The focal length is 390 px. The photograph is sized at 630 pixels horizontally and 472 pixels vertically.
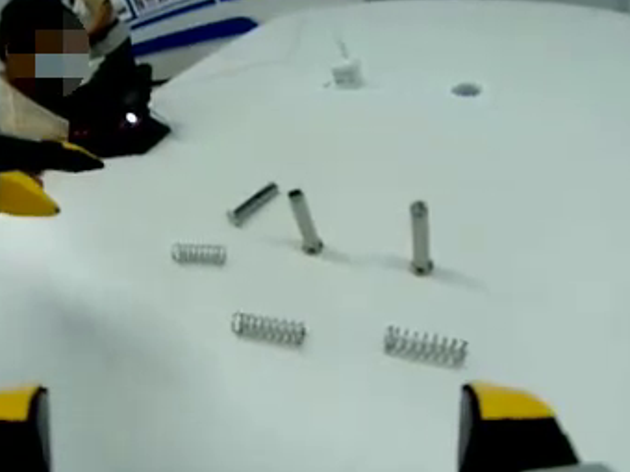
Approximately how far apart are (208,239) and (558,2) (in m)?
0.980

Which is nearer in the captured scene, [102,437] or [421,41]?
[102,437]

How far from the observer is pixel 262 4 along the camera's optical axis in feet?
7.763

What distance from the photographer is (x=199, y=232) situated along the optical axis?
1.206 feet

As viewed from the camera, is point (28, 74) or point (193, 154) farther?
point (28, 74)

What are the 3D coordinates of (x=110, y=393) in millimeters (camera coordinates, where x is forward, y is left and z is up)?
(247, 149, -123)

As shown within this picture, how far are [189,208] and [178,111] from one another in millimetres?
327

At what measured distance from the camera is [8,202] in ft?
0.598

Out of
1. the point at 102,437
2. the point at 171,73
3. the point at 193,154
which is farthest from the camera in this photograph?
the point at 171,73

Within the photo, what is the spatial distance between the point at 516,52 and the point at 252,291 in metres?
0.542

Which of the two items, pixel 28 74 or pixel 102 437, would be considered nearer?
pixel 102 437

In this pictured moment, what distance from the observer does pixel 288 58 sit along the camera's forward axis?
2.342ft

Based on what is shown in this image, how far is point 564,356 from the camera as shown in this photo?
0.640 ft

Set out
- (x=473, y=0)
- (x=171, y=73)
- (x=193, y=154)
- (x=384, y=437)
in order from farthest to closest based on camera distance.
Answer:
(x=171, y=73)
(x=473, y=0)
(x=193, y=154)
(x=384, y=437)

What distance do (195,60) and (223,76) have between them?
2791 millimetres

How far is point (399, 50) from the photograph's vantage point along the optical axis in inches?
23.76

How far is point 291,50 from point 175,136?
0.341 m

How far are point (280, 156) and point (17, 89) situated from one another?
65.7 centimetres

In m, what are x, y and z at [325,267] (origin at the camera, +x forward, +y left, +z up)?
(0.299, -0.008, -0.024)

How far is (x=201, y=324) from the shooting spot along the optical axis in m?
0.283

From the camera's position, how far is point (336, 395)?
220mm

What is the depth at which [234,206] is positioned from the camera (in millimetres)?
386

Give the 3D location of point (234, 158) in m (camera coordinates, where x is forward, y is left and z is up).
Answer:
(0.459, 0.097, 0.095)
